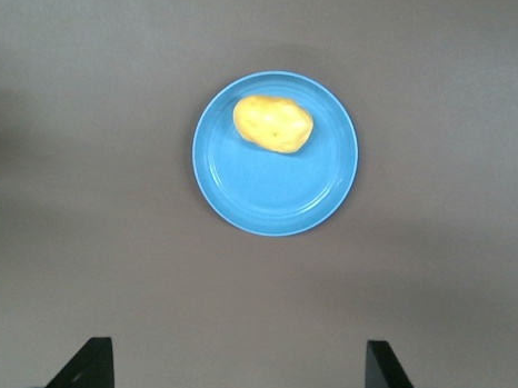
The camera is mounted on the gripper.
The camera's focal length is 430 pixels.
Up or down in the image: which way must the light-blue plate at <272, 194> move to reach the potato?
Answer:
up
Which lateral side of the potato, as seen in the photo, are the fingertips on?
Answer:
left
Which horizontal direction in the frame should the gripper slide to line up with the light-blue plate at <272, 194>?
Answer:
right
